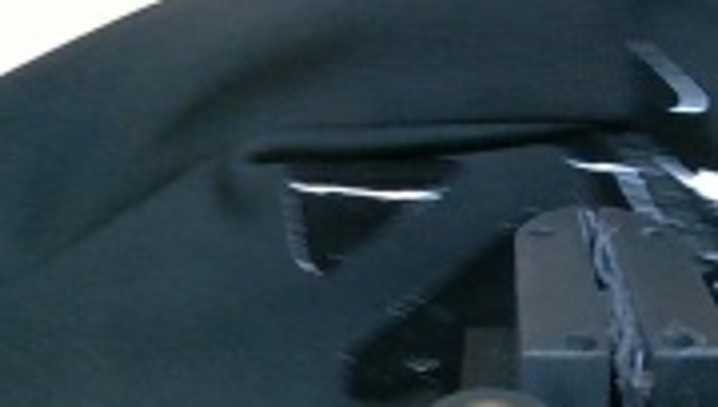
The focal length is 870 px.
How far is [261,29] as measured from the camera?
0.160m

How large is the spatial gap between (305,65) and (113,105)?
3.2 cm

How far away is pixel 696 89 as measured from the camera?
0.154 meters

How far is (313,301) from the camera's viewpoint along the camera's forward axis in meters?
0.132

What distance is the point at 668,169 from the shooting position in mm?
146

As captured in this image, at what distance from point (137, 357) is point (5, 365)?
0.017 meters

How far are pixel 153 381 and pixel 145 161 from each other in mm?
42

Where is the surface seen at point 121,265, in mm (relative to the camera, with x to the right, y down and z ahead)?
(-35, 9, 138)

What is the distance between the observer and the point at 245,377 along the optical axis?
0.124 m

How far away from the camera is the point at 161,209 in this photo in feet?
0.477

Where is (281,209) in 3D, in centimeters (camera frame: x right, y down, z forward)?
(-1.2, 0.1, 14.4)

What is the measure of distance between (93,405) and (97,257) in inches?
1.02

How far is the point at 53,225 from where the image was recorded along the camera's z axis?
0.474ft

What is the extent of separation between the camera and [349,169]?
150 mm

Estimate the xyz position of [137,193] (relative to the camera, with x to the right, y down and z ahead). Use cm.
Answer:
(-3.5, -0.1, 14.8)

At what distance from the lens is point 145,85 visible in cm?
15.7
